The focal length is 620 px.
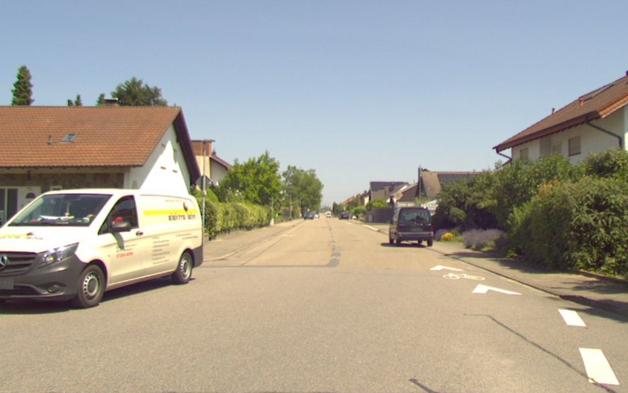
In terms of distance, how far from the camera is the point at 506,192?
21.1 meters

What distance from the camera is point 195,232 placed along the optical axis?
12.9 meters

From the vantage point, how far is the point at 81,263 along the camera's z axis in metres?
9.33

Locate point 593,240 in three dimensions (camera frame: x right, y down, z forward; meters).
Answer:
(7.08, 1.08, 15.56)

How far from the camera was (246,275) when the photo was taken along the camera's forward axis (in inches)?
587

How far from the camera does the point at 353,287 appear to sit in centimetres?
1247

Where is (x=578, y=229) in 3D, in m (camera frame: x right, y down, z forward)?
(6.59, 0.79, 15.29)

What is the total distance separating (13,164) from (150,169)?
6748mm

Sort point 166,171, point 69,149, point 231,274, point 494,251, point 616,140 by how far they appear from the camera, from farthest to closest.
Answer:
point 166,171 > point 69,149 > point 616,140 > point 494,251 > point 231,274

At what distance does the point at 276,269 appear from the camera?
1695 cm

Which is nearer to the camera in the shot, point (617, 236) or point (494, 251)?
point (617, 236)

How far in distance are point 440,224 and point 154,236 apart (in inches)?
1037

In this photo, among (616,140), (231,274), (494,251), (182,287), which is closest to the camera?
(182,287)

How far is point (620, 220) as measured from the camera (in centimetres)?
1514

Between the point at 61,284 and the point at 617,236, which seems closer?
the point at 61,284

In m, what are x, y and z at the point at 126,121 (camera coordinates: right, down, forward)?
(-10.80, -4.19, 35.94)

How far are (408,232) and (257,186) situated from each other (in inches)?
1356

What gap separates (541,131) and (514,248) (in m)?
11.1

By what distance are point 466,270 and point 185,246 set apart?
27.5 feet

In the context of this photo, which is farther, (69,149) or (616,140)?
(69,149)

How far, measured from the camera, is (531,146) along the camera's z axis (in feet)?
110

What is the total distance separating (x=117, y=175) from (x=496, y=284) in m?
23.6

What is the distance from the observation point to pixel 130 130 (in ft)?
114
